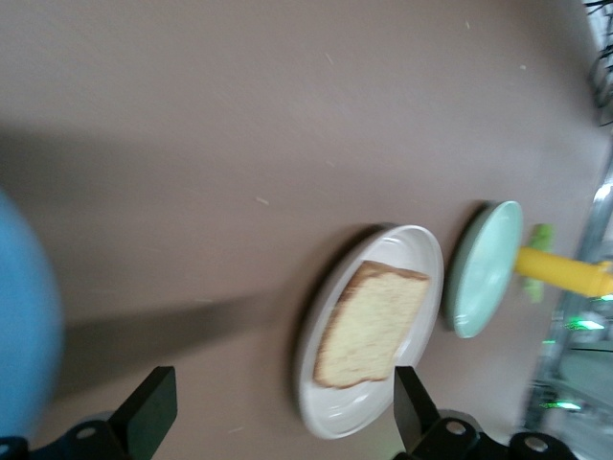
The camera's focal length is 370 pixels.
If I'm looking through this camera, how far away is the spot at pixel (x=55, y=116)? Don't use digits.

Fourteen centimetres

Which is at less depth: the spot at pixel (x=526, y=126) or the spot at pixel (x=208, y=265)?

The spot at pixel (x=208, y=265)

Who is nearer to the camera, the spot at pixel (x=142, y=342) or the spot at pixel (x=27, y=126)?

The spot at pixel (x=27, y=126)

Would you say the spot at pixel (x=305, y=89) or the spot at pixel (x=57, y=83) is farther from the camera?

The spot at pixel (x=305, y=89)

